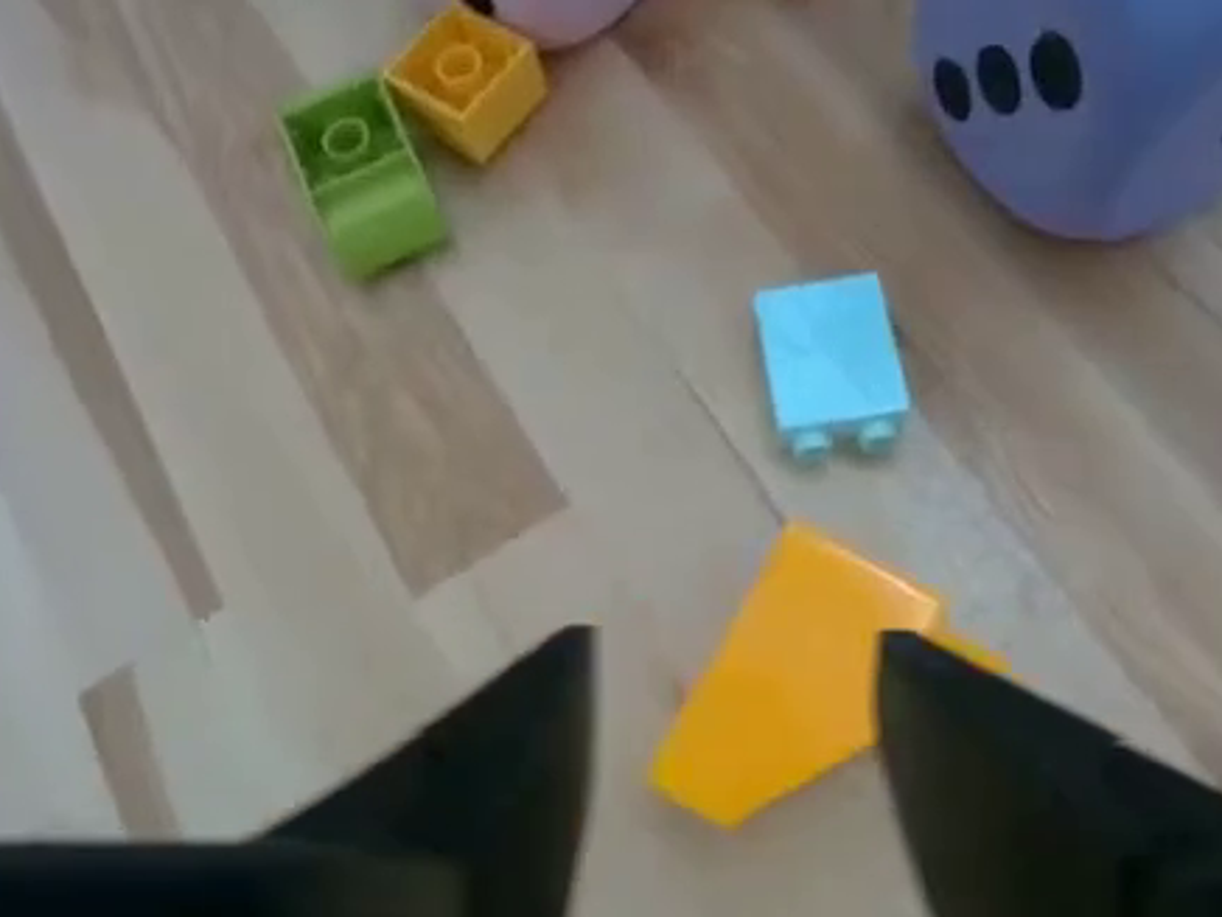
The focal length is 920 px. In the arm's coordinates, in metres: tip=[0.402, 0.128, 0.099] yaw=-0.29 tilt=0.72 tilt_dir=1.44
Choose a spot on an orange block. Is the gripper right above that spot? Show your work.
Orange block: pixel (800, 699)
Where the gripper would land: (763, 735)
Error right in the image ~ 0.007 m
Error up in the image ~ 0.007 m
Image right, in the arm's axes = (cos(yaw), sin(yaw)) = (cos(-0.29), sin(-0.29)) = (0.958, -0.286)
Image up, in the arm's axes = (-sin(yaw), cos(yaw)) = (0.286, 0.958)
Move = error right * image right + error up * image up = 0.007 * (0.958, -0.286) + 0.007 * (0.286, 0.958) = (0.009, 0.005) m
New position = tip + move = (0.402, 0.128) + (0.009, 0.005) = (0.411, 0.133) m
Distance to move = sqrt(0.009**2 + 0.005**2) = 0.010 m
Lined up (within 0.02 m)? 0.010 < 0.02, so yes
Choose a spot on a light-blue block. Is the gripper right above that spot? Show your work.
Light-blue block: pixel (831, 357)
Where the gripper would land: (763, 735)
Error right in the image ~ 0.019 m
Error up in the image ~ 0.092 m
Image right, in the arm's axes = (cos(yaw), sin(yaw)) = (cos(-0.29), sin(-0.29)) = (0.958, -0.286)
Image up, in the arm's axes = (-sin(yaw), cos(yaw)) = (0.286, 0.958)
Move = error right * image right + error up * image up = 0.019 * (0.958, -0.286) + 0.092 * (0.286, 0.958) = (0.045, 0.083) m
New position = tip + move = (0.402, 0.128) + (0.045, 0.083) = (0.447, 0.211) m
Distance to move = sqrt(0.045**2 + 0.083**2) = 0.094 m
Lined up (within 0.02 m)? 0.094 >= 0.02, so no
